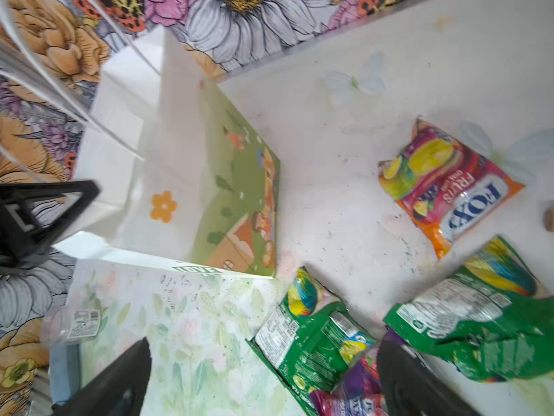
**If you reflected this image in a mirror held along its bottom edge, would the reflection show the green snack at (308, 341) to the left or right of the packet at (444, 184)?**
Left

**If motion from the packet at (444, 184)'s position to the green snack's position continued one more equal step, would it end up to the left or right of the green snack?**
Left

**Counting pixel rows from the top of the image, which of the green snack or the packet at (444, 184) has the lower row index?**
The packet

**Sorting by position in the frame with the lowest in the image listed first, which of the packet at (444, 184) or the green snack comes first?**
The green snack

